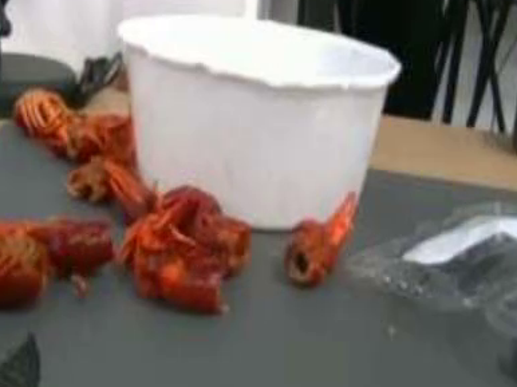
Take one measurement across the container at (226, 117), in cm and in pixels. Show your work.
Actual size ~ 17.8 cm
Edges: (133, 99), (371, 146)
Apparent size = sqrt((371 - 133)**2 + (146 - 99)**2) = 243 px
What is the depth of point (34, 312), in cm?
35.9
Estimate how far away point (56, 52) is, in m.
0.867
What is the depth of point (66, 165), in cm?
56.2
